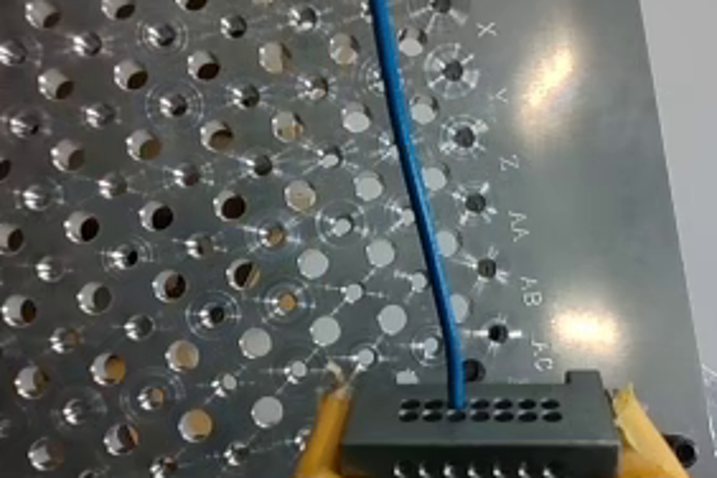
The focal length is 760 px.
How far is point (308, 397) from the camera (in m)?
0.221
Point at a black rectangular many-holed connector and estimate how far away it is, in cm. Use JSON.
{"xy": [530, 443], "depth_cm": 11.3}
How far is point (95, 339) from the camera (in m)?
0.213
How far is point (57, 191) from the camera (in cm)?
21.2
